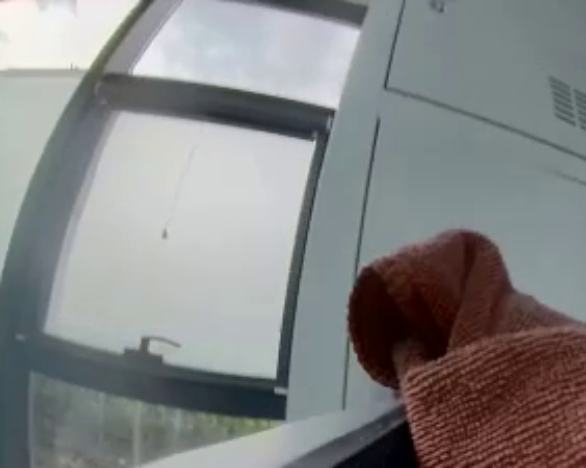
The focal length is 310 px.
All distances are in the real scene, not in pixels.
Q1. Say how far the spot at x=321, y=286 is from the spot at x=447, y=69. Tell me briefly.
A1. Around 218 mm, point to point.

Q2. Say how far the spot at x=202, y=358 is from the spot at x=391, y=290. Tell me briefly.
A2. Around 906 mm, point to point.

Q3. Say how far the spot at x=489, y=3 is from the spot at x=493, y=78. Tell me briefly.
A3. Around 140 mm, point to point.

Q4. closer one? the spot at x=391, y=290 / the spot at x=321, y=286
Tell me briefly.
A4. The spot at x=391, y=290 is closest.

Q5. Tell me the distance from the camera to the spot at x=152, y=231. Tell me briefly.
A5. Looks like 1014 mm.

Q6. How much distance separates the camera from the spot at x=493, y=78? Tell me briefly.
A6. Roughly 238 mm from the viewpoint.

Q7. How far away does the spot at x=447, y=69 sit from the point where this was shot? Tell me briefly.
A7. I'd say 240 mm.

